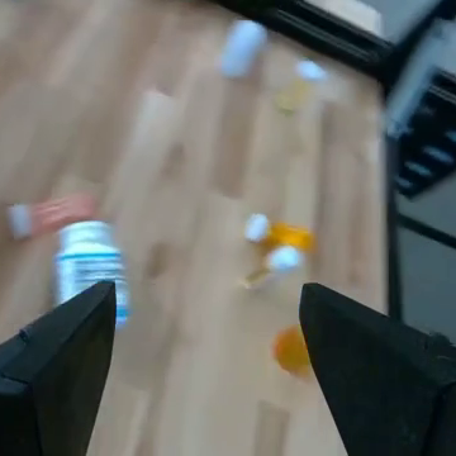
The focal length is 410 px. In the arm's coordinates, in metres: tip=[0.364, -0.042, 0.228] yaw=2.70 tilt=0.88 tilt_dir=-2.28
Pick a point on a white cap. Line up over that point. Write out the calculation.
White cap: pixel (19, 217)
Where the gripper would land: (97, 399)
Offset right in the picture ≈ -0.078 m
Offset up in the picture ≈ 0.137 m
Picture right, in the arm's axes = (cos(yaw), sin(yaw)) = (cos(2.70), sin(2.70)) = (-0.904, 0.427)
Picture up, in the arm's axes = (-sin(yaw), cos(yaw)) = (-0.427, -0.904)
Move = offset right * picture right + offset up * picture up = -0.078 * (-0.904, 0.427) + 0.137 * (-0.427, -0.904) = (0.012, -0.157) m
Target = tip + move = (0.364, -0.042) + (0.012, -0.157) = (0.376, -0.199) m
Length of the move = sqrt(0.012^2 + (-0.157)^2) = 0.157 m
Lined up before the move (within 0.02 m)? 0.157 >= 0.02, so no
